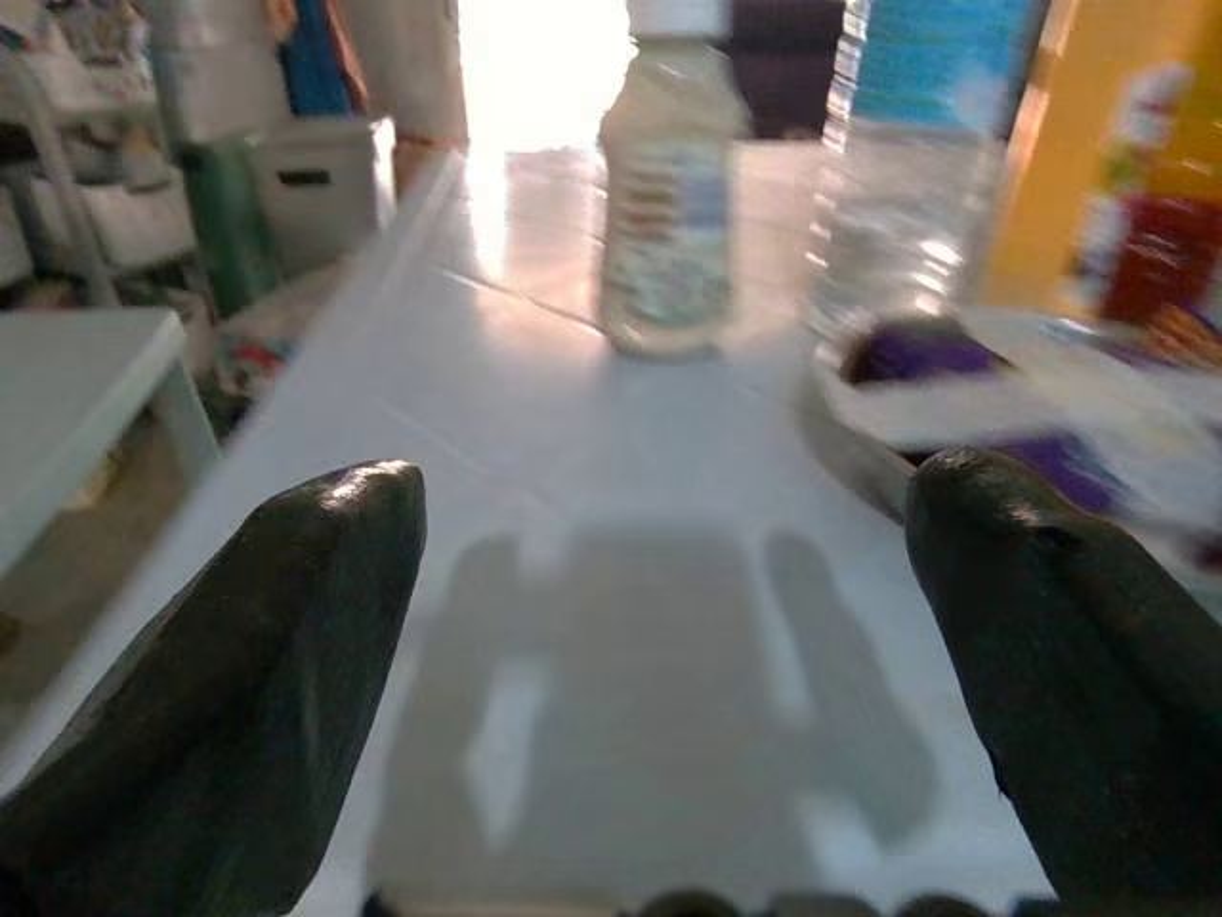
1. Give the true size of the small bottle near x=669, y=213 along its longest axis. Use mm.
116 mm
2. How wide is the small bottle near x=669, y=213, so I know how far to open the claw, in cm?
4.9 cm
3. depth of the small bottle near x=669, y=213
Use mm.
297 mm
